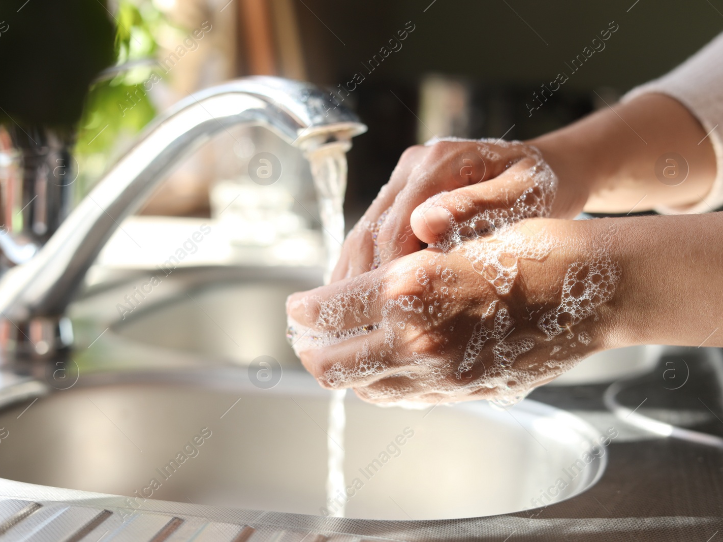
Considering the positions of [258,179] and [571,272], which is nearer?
[571,272]

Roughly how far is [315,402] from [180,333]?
0.34 meters

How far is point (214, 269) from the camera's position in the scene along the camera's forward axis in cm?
97

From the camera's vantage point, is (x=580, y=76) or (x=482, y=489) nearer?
(x=482, y=489)

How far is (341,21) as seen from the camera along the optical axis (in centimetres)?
182

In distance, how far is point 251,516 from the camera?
36cm

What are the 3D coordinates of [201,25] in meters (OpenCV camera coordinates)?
(-0.37, -0.57, 1.52)

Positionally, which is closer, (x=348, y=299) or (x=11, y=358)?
(x=348, y=299)

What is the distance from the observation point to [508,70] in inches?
70.4

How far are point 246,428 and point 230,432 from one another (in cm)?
1

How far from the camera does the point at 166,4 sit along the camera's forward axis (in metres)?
1.43

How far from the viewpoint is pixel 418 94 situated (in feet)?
6.10

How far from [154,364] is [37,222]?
0.56 ft

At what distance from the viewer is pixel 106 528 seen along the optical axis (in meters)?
0.34

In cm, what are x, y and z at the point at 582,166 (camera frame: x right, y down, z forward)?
(17, -8, 51)

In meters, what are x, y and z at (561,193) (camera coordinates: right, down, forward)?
(0.15, -0.06, 0.48)

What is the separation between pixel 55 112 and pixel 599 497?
20.5 inches

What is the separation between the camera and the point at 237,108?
20.3 inches

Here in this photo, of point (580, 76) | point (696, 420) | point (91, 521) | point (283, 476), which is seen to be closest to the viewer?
point (91, 521)

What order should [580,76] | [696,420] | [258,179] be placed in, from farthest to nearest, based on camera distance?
[580,76] → [258,179] → [696,420]

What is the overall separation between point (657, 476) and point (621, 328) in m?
0.14

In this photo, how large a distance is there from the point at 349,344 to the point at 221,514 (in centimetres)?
12

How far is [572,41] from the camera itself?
5.66 ft
